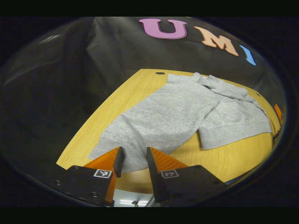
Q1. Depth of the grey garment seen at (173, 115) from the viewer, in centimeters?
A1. ~20.3 centimeters

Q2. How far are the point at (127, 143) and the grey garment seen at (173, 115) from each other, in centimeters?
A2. ~11.3 centimeters

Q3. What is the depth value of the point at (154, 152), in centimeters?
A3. ~11.7 centimeters

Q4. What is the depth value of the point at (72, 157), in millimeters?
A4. ~116 millimeters

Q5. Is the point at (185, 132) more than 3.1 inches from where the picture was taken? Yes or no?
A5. Yes

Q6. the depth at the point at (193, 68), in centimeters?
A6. ~67.6 centimeters

